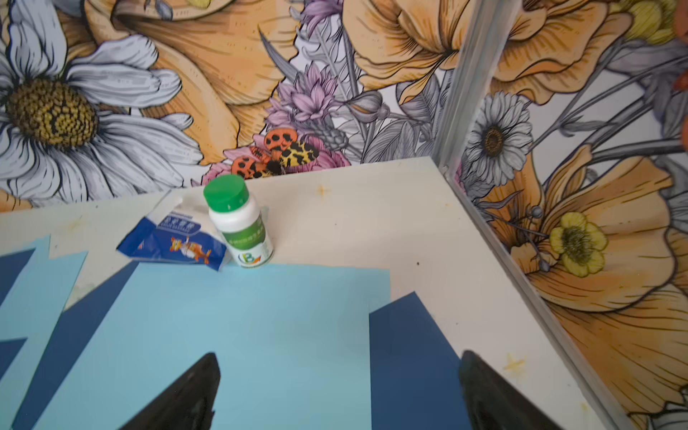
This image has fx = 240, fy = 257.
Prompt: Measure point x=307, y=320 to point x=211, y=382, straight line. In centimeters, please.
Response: 17.8 centimeters.

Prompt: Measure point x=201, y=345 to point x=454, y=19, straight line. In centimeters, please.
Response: 47.8 centimeters.

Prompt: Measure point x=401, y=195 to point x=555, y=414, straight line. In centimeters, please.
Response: 27.0 centimeters.

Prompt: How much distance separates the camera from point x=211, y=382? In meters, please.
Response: 0.088 meters.

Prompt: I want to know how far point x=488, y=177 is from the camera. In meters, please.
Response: 0.379 meters.

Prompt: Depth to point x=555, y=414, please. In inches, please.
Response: 8.1 inches.

